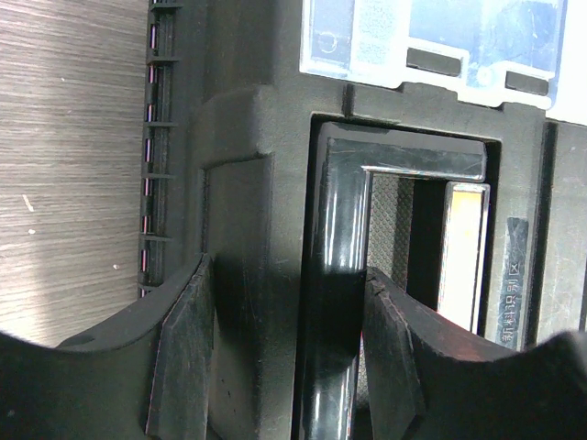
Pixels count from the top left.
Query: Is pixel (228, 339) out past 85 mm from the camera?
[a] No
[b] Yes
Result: b
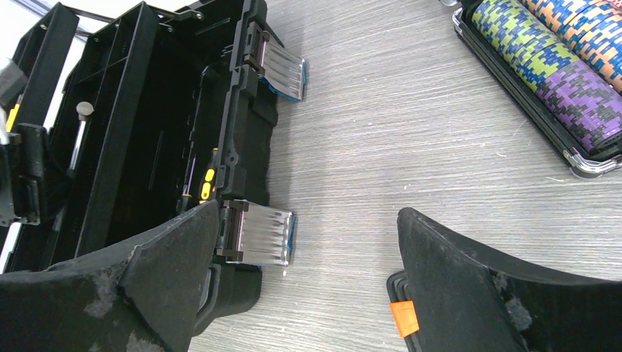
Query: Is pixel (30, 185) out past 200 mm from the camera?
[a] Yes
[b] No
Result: a
